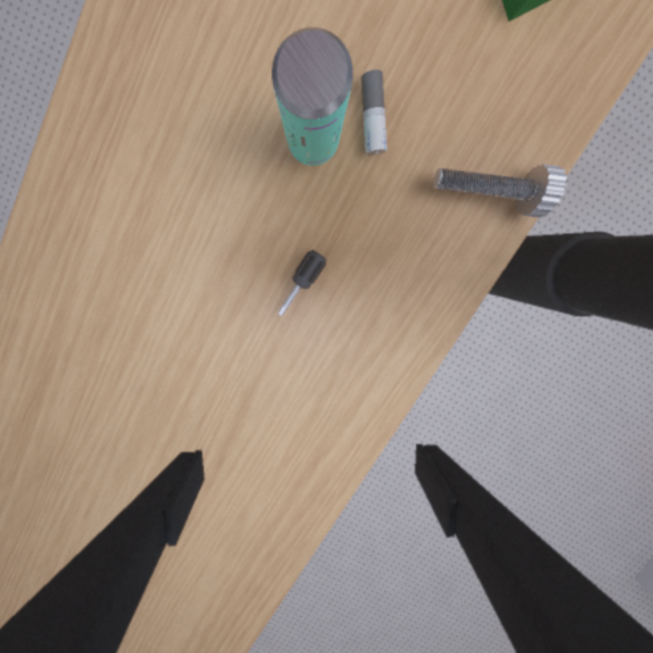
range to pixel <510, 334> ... 48.5 inches
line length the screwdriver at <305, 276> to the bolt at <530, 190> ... 9.2 inches
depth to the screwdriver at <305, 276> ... 13.6 inches
